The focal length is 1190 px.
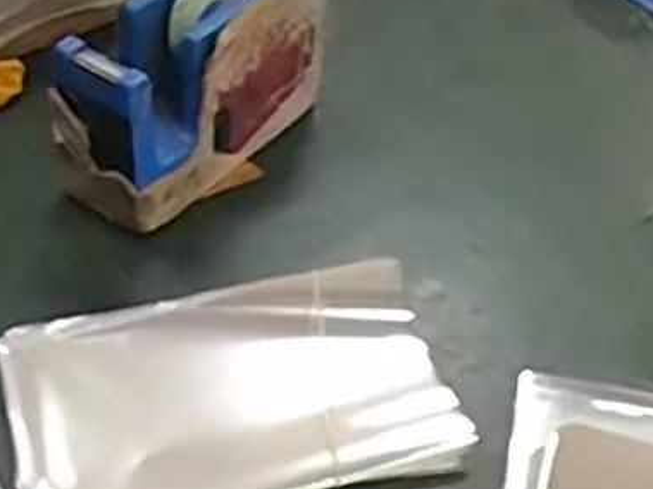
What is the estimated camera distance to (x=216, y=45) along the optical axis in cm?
51.1

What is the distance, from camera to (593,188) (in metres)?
0.572

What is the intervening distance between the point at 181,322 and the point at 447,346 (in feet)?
0.364

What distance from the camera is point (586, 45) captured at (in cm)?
65.1

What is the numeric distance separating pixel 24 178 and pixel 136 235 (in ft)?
0.217

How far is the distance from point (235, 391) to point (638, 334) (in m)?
0.180

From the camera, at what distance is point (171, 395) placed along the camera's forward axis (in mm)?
463

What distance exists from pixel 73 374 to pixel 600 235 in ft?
0.811

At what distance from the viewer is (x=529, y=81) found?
2.035 ft

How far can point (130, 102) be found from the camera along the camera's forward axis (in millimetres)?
489

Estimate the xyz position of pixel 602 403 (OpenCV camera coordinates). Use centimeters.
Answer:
(11.2, 6.5, 48.0)

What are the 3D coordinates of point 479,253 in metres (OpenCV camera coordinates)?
(0.069, 0.005, 0.541)

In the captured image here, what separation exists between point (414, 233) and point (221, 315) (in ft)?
0.341

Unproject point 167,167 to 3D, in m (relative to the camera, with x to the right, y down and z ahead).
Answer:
(-0.070, -0.033, 0.529)

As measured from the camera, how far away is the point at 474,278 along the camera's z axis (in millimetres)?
531

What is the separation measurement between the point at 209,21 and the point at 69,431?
0.614 feet

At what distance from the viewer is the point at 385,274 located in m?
0.495

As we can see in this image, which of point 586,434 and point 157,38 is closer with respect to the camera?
point 586,434

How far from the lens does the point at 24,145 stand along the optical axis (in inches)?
22.69
